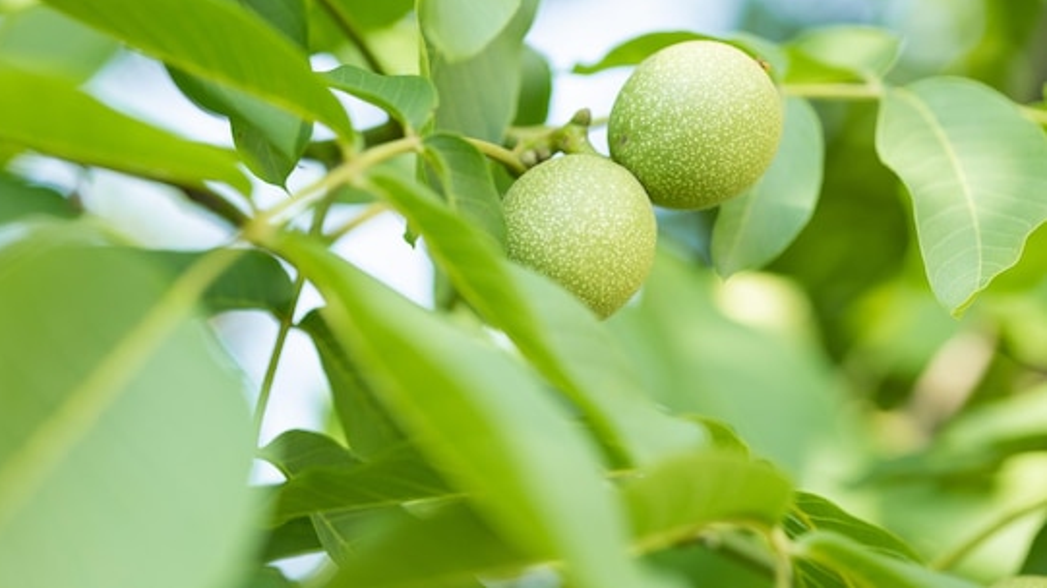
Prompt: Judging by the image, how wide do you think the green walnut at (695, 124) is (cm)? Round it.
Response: 4

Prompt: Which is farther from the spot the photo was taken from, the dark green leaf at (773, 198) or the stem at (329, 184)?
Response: dark green leaf

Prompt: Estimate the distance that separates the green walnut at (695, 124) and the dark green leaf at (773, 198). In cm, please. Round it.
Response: 8

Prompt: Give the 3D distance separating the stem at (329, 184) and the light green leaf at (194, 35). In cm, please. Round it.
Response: 5

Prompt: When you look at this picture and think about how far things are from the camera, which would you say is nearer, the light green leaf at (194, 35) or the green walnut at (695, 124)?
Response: light green leaf

